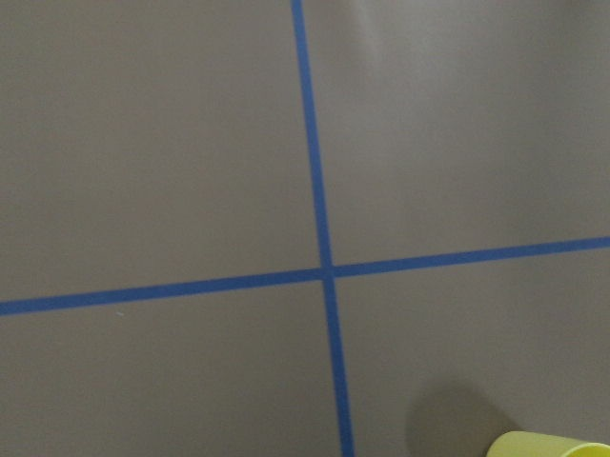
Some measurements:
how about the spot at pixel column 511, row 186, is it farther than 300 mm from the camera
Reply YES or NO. YES
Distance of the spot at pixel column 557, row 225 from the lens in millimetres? 375
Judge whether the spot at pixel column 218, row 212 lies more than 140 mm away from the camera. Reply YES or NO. YES
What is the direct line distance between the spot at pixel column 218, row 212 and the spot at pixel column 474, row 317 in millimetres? 216
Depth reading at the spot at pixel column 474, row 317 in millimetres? 353
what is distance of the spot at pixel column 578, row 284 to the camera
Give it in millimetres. 368
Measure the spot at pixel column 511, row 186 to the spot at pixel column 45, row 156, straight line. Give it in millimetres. 364
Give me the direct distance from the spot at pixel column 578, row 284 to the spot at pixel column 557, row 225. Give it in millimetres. 52
